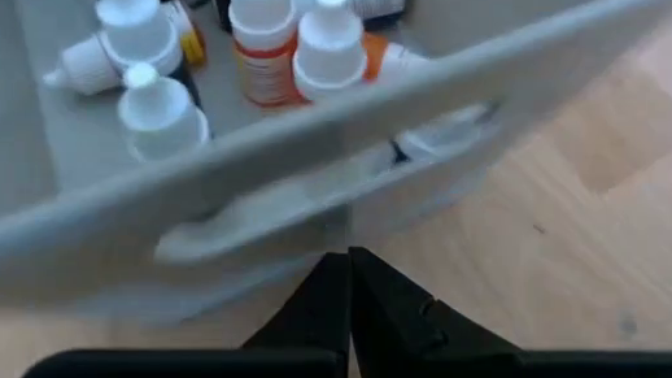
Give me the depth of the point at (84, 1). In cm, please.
Approximately 15.7 cm
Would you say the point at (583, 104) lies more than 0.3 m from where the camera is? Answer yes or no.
No
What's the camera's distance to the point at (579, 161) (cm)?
Approximately 14.1 cm
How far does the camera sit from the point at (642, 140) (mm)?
Approximately 147 mm
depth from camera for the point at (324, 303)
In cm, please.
Approximately 7.2 cm
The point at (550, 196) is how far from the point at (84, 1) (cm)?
Approximately 18.3 cm
